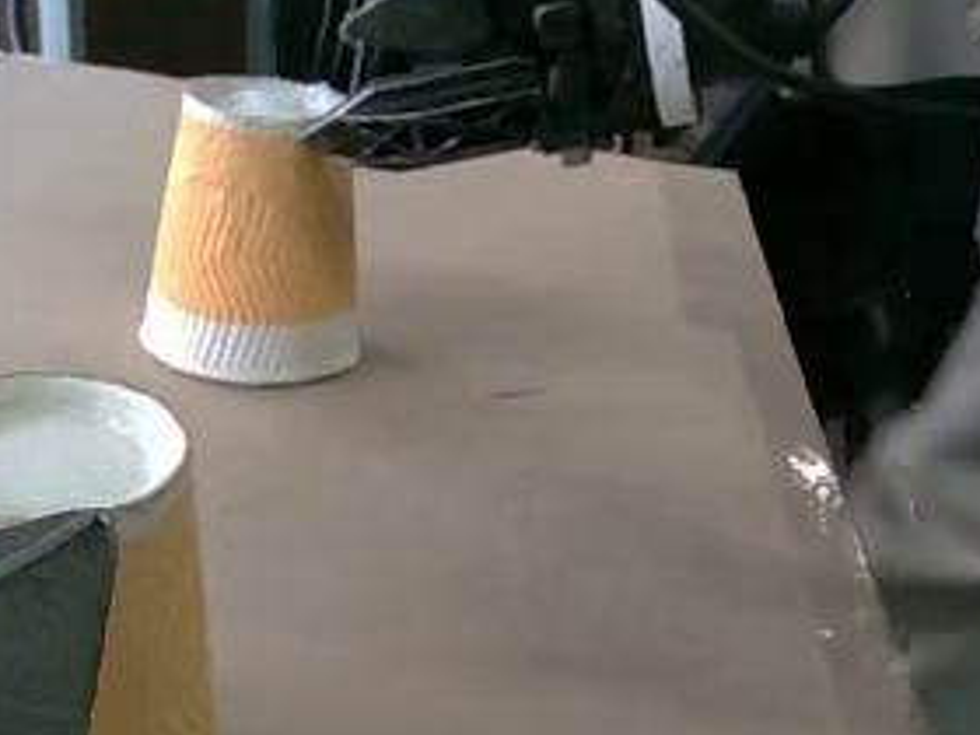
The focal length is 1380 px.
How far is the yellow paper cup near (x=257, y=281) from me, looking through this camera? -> About 432 mm.
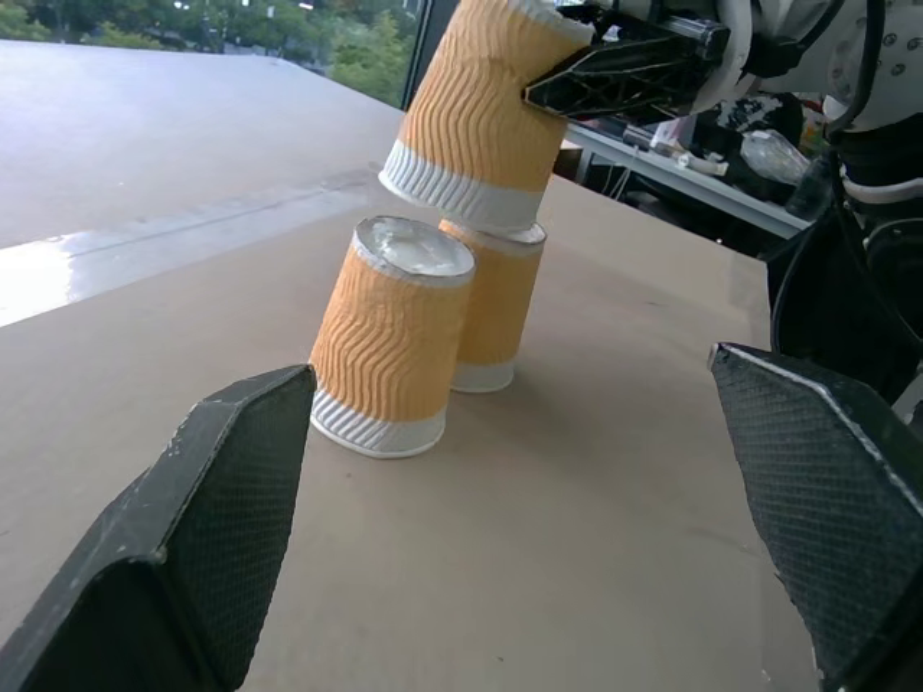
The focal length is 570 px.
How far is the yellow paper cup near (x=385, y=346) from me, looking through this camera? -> About 227 mm.
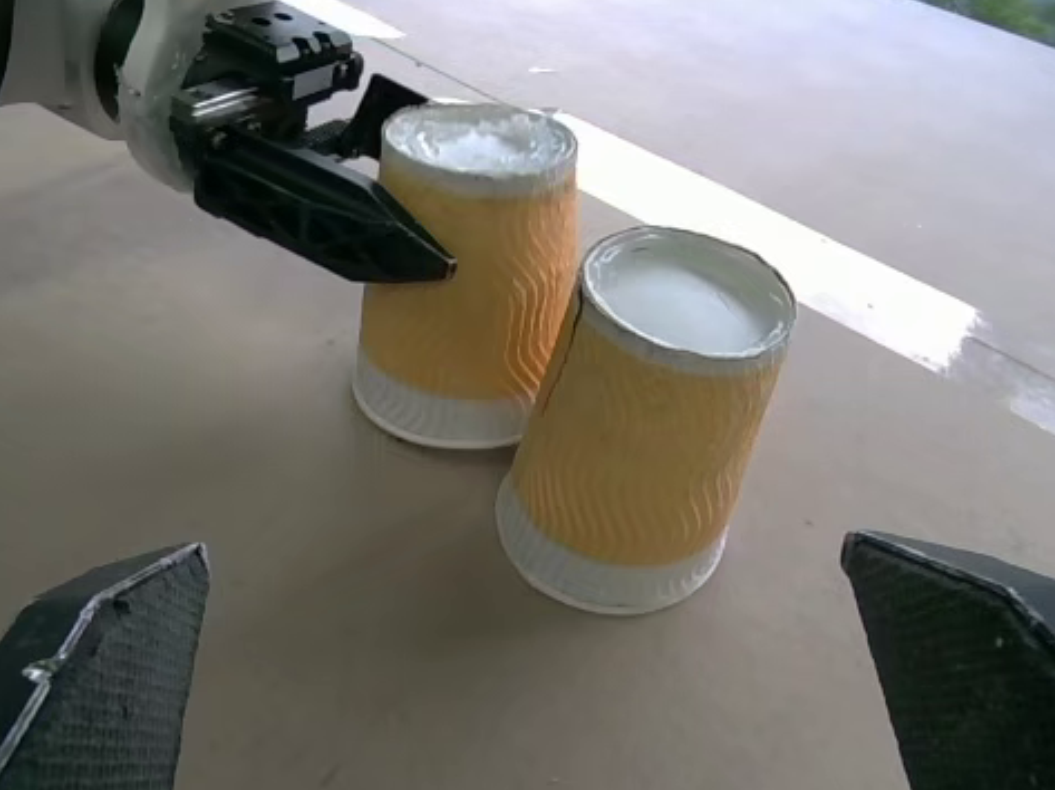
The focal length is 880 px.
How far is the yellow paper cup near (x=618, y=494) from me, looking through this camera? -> About 225 mm.
